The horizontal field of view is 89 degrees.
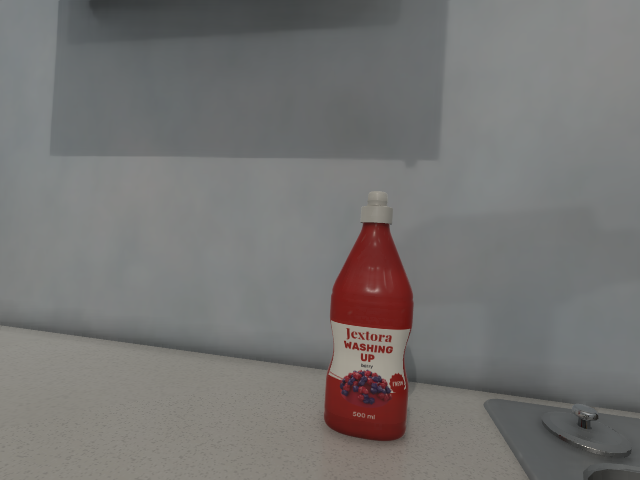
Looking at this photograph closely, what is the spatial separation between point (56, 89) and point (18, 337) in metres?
0.397

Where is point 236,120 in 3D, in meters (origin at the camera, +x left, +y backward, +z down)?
(0.121, -0.472, -0.173)

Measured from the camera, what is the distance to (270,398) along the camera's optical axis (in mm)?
355

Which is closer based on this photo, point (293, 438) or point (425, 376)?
point (293, 438)

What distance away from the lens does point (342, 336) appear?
29.7 centimetres

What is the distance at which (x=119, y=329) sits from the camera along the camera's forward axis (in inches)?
19.87

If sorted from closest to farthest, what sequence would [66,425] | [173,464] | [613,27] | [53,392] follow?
[173,464], [66,425], [53,392], [613,27]

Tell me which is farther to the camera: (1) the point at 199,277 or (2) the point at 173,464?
(1) the point at 199,277

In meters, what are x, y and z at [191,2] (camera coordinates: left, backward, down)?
(0.193, -0.487, -0.356)

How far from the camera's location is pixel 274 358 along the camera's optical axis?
0.457 m

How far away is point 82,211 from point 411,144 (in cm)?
51.4

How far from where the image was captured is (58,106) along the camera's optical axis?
530mm

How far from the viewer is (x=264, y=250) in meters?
0.462

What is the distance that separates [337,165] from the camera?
443 mm

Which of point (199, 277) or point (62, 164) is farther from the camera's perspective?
point (62, 164)

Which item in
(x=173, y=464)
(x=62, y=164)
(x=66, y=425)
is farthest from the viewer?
(x=62, y=164)

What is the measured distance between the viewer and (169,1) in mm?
494

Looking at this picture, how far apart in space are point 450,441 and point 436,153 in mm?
321

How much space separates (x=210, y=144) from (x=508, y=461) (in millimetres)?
501

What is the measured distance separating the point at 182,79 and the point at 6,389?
1.448 ft

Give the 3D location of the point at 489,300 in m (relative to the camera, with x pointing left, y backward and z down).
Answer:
(-0.211, -0.406, 0.075)

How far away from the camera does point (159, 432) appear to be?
0.929 ft

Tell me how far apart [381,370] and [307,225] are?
223mm
